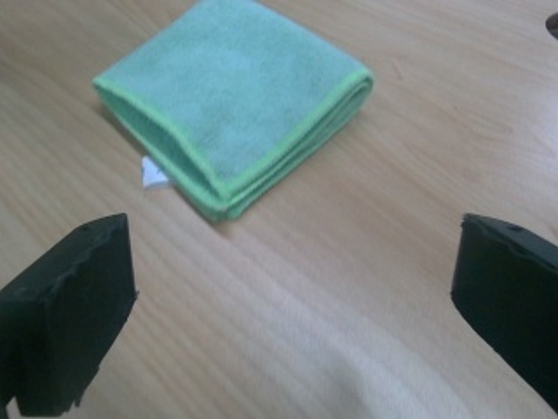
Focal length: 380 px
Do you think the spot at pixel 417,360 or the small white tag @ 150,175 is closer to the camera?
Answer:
The spot at pixel 417,360
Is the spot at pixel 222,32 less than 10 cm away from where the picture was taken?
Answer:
No
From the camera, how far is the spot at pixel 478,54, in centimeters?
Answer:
Roughly 27.0 cm
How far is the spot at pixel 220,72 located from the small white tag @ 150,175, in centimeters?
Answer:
Roughly 7.1 cm
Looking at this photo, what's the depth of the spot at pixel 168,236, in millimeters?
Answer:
Roughly 189 mm
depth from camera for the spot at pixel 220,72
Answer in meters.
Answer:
Roughly 0.215 m
